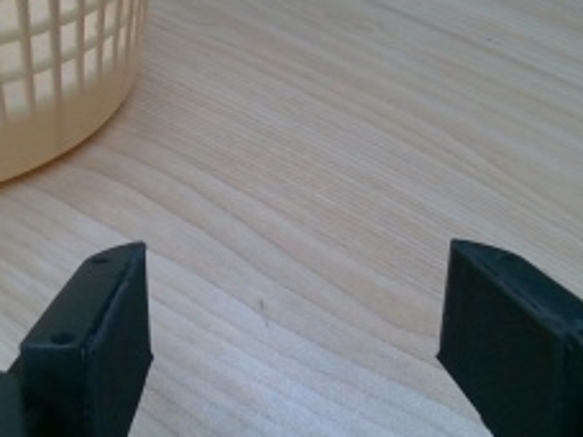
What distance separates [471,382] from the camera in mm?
89

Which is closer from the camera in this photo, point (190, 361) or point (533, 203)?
point (190, 361)

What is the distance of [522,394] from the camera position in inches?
3.00

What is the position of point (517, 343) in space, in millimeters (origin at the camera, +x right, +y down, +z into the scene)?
(30, 17, 77)

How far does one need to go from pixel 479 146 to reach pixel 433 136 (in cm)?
2.1

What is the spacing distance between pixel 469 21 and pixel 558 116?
92mm

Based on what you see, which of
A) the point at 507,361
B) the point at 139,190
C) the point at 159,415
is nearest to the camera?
the point at 507,361

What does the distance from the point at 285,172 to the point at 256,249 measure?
41 millimetres

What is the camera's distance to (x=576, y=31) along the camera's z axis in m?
0.357

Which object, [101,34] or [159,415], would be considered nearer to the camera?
[159,415]

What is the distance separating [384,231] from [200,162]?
2.84 inches

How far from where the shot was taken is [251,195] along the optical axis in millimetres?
200

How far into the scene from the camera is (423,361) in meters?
0.166

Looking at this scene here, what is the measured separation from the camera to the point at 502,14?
1.167 ft

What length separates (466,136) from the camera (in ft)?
0.829

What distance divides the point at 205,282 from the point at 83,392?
0.107 metres

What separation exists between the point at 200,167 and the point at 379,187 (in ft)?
0.225

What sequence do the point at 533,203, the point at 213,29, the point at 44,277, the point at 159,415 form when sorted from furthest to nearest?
the point at 213,29, the point at 533,203, the point at 44,277, the point at 159,415

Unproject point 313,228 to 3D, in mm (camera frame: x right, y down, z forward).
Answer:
(7, 4, 195)

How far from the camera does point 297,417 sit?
14.5 centimetres

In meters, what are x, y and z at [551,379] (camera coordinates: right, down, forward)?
(0.032, 0.020, 0.070)

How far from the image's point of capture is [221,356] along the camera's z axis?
15.3 centimetres

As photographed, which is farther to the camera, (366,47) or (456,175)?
(366,47)
